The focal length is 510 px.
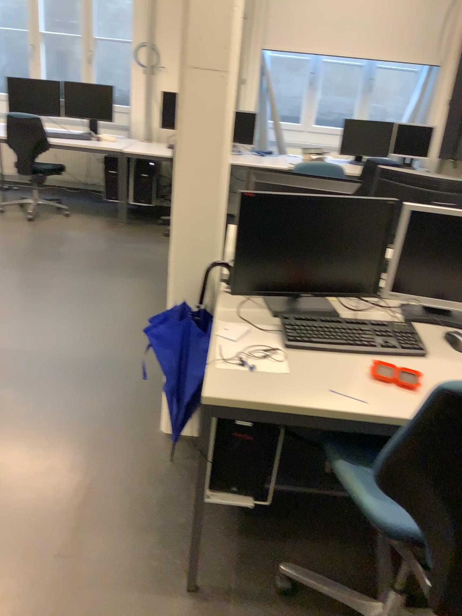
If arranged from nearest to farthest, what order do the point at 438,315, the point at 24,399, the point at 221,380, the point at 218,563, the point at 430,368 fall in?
the point at 221,380, the point at 430,368, the point at 218,563, the point at 438,315, the point at 24,399

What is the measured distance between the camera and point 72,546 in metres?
1.70

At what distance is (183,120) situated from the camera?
177 cm

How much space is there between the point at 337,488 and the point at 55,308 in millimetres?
2153

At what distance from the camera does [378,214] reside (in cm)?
179

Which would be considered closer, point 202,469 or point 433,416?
point 433,416

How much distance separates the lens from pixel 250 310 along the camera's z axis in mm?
1798

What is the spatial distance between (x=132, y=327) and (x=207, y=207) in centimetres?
151

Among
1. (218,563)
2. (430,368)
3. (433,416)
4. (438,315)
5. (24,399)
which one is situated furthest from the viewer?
(24,399)

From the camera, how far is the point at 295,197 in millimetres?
1713

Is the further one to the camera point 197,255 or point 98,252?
point 98,252

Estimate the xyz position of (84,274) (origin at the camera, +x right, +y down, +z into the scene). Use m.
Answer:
(-1.11, -0.20, 3.88)

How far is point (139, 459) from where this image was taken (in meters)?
2.11

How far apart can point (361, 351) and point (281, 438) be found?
39 cm

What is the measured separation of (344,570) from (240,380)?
0.83 m

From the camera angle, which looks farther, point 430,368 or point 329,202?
point 329,202

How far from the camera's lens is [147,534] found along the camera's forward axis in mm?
1770

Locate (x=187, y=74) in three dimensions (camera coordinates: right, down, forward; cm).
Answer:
(-14, -76, 172)

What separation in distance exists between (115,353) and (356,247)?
62.6 inches

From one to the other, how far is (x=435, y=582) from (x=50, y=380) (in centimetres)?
200

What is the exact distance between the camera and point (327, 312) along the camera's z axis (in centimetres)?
178

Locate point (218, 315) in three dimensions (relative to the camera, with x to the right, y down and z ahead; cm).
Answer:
(-4, 5, 175)

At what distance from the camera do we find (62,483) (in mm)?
1943
